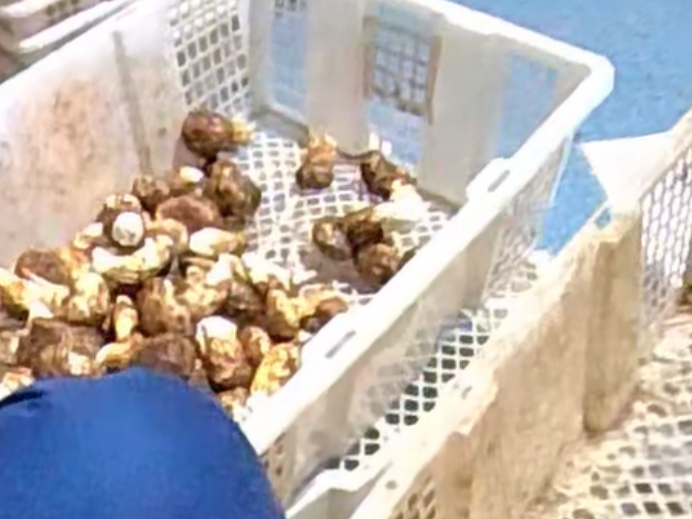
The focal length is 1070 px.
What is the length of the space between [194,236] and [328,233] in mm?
102

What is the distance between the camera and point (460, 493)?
0.574 metres

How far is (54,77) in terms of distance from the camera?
78.8cm

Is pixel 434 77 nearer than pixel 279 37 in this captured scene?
Yes

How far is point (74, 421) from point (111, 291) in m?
0.415

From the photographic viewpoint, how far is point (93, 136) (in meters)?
0.847

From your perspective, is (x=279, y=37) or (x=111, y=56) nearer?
(x=111, y=56)

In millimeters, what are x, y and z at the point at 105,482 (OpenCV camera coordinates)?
(-79, 73, 349)

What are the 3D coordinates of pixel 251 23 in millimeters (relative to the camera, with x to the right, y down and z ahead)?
(-85, -212, 947)

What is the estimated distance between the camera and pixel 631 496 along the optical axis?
0.697 meters

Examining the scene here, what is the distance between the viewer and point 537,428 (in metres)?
0.657

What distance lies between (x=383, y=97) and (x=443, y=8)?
4.19 inches

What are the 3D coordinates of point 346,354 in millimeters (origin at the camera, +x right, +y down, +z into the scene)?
(0, 51, 593)

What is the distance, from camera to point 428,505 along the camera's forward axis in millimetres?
550

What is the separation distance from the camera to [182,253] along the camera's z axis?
0.805 metres

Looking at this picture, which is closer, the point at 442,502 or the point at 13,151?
the point at 442,502

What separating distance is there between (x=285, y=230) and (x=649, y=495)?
12.97 inches

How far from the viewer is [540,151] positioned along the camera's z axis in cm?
69.4

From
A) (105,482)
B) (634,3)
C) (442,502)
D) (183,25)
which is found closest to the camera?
(105,482)

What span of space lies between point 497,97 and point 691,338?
0.700 feet

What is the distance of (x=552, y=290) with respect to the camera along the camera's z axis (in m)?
0.611

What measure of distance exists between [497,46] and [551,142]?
11.6 cm

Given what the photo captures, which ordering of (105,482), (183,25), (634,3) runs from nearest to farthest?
1. (105,482)
2. (183,25)
3. (634,3)
